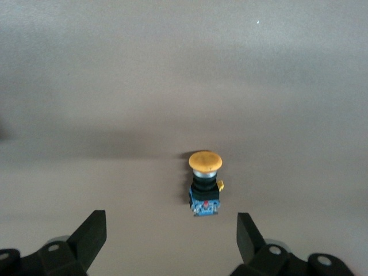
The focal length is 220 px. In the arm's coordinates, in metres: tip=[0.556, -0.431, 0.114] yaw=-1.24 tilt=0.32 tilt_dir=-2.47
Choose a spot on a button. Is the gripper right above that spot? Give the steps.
Button: pixel (204, 183)
Going straight down, the gripper lands at: (166, 155)
Gap right in the picture ≈ 0.043 m
Gap up in the picture ≈ -0.028 m
Picture right, in the arm's axes = (cos(yaw), sin(yaw)) = (cos(-1.24), sin(-1.24)) = (0.325, -0.946)
Picture up, in the arm's axes = (-sin(yaw), cos(yaw)) = (0.946, 0.325)
Move = gap right × picture right + gap up × picture up = 0.043 × (0.325, -0.946) + (-0.028) × (0.946, 0.325) = (-0.013, -0.050) m
Goal = tip + move = (0.556, -0.431) + (-0.013, -0.050) = (0.543, -0.481) m
Distance to move = √((-0.013)² + (-0.050)²) = 0.052 m
Lined up (within 0.02 m)? 0.052 ≥ 0.02, so no
